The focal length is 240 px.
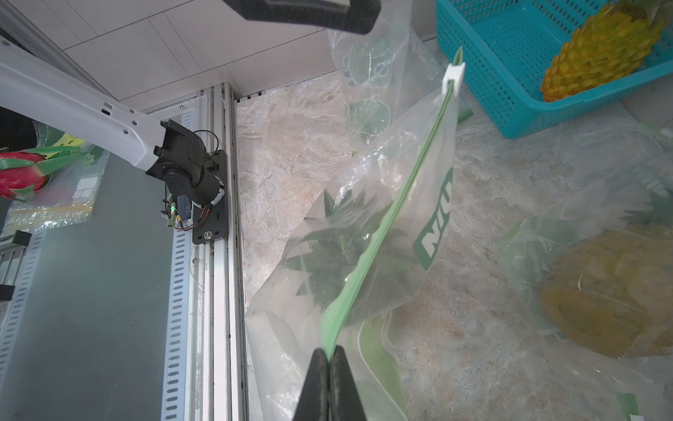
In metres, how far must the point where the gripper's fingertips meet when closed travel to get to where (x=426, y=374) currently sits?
0.304

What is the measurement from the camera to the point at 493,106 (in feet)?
1.344

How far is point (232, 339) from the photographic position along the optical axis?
0.394 metres

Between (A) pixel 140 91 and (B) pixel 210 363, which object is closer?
(B) pixel 210 363

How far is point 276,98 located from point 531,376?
0.672 meters

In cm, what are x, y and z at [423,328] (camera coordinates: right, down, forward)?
(14.2, 14.4, 34.5)

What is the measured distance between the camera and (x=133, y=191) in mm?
558

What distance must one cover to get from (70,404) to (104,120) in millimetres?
452

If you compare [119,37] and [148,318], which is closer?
[148,318]

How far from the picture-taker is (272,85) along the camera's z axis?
2.172 feet

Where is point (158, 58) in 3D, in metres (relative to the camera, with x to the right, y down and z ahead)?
(-0.400, -0.367, 0.562)

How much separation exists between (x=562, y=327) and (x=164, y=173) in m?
0.582

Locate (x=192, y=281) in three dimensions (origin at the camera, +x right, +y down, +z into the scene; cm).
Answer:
(-25.0, 10.2, 44.4)

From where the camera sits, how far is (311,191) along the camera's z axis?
46.6 cm

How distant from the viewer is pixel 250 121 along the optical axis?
573 mm

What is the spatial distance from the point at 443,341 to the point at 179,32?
763 millimetres

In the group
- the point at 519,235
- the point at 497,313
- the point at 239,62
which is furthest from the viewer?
the point at 239,62

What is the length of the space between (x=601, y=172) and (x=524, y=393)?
338 millimetres

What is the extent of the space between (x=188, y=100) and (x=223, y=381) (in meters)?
0.641

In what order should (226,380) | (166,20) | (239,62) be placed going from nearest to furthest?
(226,380), (166,20), (239,62)

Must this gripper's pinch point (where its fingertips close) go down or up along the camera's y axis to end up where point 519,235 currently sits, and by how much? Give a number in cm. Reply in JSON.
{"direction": "up", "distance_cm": 3.7}

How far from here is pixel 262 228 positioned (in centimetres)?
45.9

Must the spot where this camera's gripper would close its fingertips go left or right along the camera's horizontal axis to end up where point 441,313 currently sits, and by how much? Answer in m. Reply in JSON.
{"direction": "right", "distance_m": 0.169}

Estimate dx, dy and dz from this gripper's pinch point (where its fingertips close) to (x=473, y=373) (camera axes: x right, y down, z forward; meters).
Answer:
(0.197, 0.137, 0.221)

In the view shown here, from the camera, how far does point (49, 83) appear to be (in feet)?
0.914

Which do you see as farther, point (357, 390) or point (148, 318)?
point (148, 318)

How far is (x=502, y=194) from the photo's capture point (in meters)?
0.390
